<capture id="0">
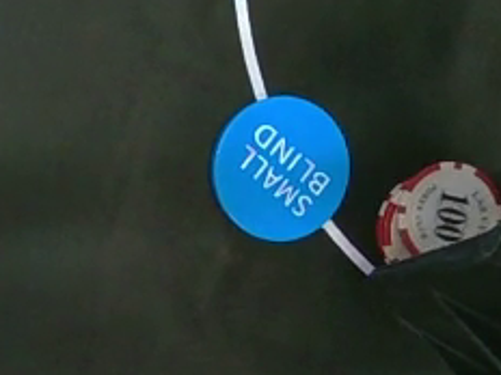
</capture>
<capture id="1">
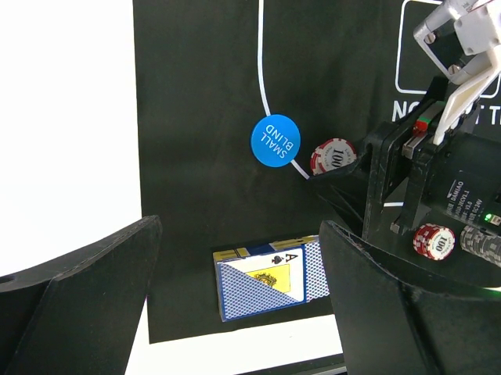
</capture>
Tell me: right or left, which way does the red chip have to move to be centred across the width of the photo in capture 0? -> left
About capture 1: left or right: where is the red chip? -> right
